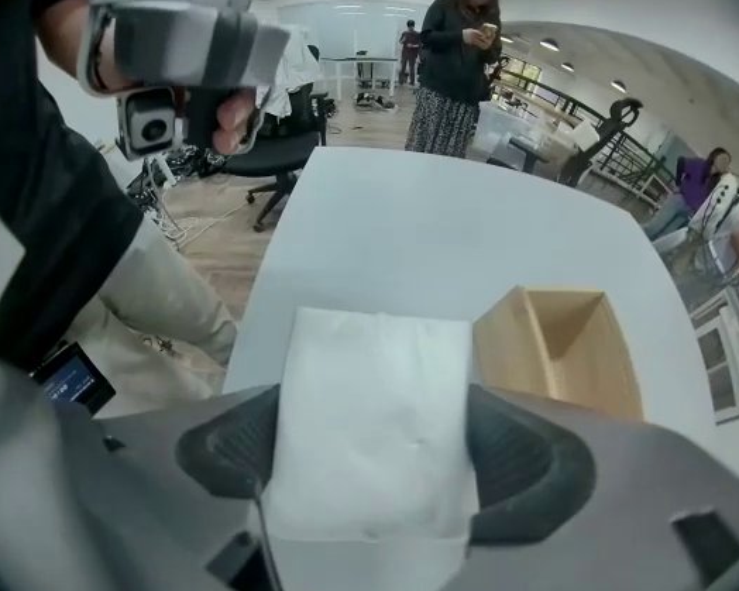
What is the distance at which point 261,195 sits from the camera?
1.492 m

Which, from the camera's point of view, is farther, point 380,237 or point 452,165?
point 452,165

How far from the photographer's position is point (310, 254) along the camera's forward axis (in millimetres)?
244

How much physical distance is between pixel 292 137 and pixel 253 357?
4.513 feet

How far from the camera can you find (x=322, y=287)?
0.226 m

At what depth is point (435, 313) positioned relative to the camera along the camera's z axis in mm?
217

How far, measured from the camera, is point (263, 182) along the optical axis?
1.577 m

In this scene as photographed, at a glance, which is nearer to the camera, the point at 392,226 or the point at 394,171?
the point at 392,226

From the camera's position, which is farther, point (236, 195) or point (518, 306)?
point (236, 195)

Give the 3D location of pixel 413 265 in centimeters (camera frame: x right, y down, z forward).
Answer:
(5.2, -3.5, 24.4)

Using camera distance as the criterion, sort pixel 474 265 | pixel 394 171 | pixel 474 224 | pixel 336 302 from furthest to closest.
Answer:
1. pixel 394 171
2. pixel 474 224
3. pixel 474 265
4. pixel 336 302

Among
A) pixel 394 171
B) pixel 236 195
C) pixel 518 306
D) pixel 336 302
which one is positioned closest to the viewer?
pixel 518 306

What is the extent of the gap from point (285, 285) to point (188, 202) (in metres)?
2.130

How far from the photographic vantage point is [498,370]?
161mm

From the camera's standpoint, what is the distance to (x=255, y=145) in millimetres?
1006

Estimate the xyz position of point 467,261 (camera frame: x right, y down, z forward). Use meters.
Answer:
(0.124, -0.042, 0.251)

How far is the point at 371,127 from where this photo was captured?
7.401 ft

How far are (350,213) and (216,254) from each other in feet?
4.482

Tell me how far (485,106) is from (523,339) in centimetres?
145.1

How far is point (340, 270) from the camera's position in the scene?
23.6cm

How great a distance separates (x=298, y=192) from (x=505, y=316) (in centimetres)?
31.7

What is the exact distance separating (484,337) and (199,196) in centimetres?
228.8

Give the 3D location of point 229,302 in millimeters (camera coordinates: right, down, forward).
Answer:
(-788, 47, 1072)
